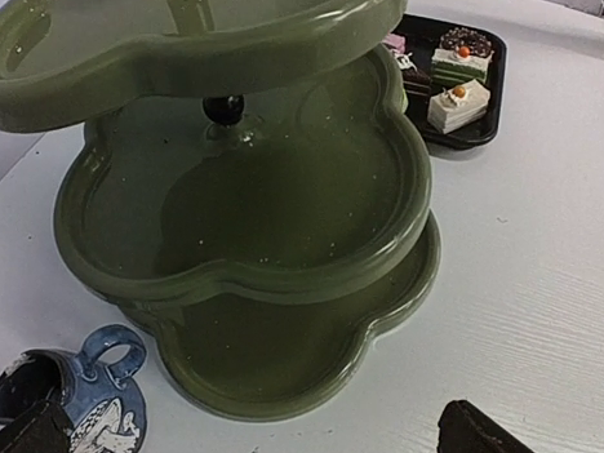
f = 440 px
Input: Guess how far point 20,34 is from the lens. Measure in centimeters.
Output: Around 15.4 cm.
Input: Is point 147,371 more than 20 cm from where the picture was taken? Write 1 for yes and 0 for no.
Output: 1
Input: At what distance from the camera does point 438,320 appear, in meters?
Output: It's 0.322 m away.
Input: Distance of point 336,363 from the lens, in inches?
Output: About 11.8 in.
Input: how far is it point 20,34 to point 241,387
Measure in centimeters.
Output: The distance is about 25.9 cm.
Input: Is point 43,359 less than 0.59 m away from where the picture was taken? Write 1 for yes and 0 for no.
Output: 1
